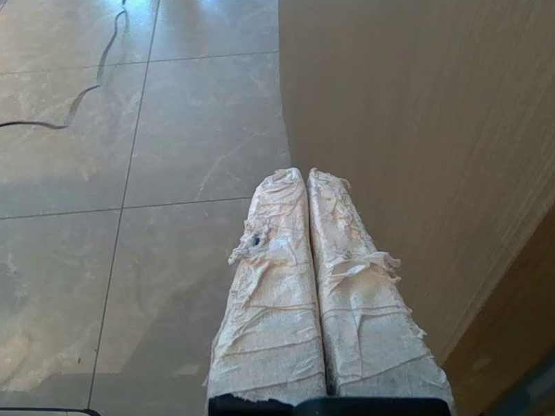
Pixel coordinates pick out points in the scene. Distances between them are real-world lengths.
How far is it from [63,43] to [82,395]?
1.21 m

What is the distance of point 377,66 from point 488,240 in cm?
17.6

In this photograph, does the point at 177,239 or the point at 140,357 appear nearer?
the point at 140,357

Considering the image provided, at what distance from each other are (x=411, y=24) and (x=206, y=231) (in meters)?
0.76

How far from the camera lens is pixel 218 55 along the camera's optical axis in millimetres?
1407

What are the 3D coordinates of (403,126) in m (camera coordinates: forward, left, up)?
(0.280, -0.078, 0.051)

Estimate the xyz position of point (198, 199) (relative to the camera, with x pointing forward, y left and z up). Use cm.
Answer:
(101.8, 18.1, 2.0)

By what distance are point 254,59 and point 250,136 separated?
14.05 inches

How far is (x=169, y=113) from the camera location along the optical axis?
1.22 metres

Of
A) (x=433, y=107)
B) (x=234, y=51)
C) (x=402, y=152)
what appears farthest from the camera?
(x=234, y=51)

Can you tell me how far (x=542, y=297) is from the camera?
19.6cm

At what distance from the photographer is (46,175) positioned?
107.6cm

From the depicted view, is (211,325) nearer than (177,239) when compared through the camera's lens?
Yes

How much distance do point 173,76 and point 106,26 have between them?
42.3cm

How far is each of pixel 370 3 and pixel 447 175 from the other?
171mm

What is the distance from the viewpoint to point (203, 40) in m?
1.47

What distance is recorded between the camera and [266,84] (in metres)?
1.30

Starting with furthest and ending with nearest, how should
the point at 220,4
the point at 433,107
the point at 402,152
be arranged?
1. the point at 220,4
2. the point at 402,152
3. the point at 433,107

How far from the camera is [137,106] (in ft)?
4.08

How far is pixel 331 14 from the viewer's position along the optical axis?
0.47 metres

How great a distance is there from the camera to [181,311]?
835 mm

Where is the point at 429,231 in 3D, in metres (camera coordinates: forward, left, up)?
(0.253, -0.085, -0.013)

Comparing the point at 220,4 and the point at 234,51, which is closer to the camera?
the point at 234,51
